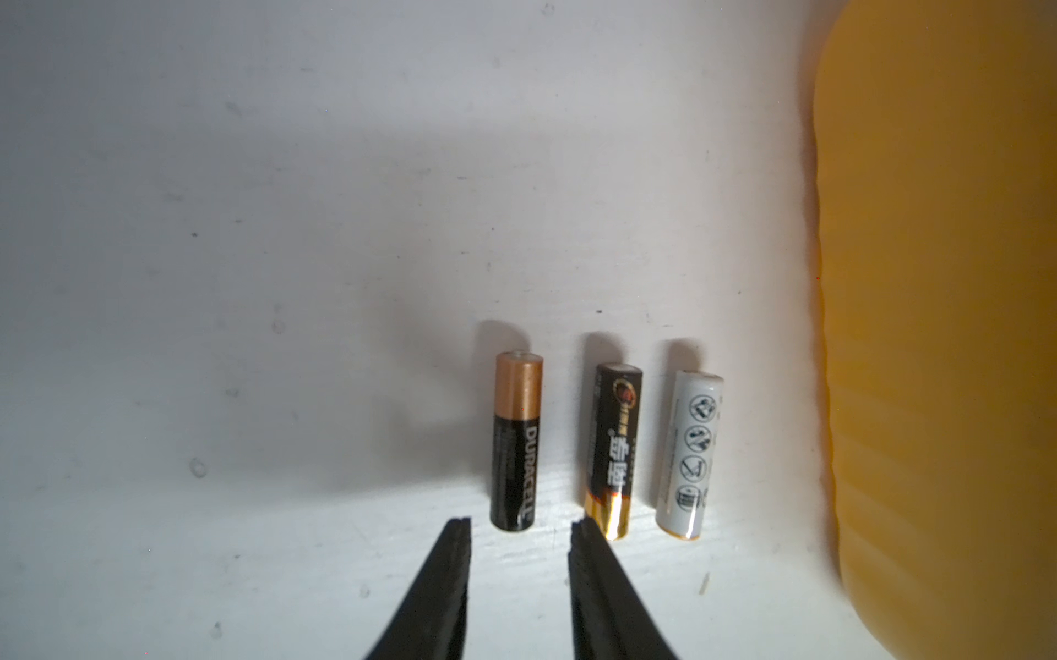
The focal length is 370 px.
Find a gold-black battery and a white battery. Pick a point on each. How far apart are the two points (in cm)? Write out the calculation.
Gold-black battery: at (519, 367), depth ≈ 10.4 cm
White battery: at (699, 388), depth ≈ 11.2 cm
Offset across the image ≈ 5.5 cm
Depth offset = 11.2 - 10.4 = 0.8 cm
Total distance = √(offset across the image² + depth offset²) = √(5.5² + 0.8²) = 5.6 cm
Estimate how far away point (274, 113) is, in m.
0.100
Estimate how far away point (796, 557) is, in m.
0.136
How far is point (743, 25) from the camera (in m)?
0.112
